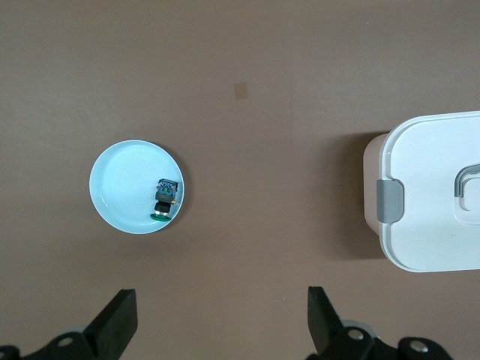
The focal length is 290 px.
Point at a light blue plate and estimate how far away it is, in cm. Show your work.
Location: (127, 172)
Edge pixels: (89, 187), (183, 187)
Size in pixels = 183 - 89 = 94 px
True size ~ 18.4 cm
Distance = focal length * true size / size in pixels = 290 * 18.4 / 94 = 56.8 cm
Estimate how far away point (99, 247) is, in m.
0.60
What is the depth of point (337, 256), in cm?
59.8
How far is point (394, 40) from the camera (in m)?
0.54
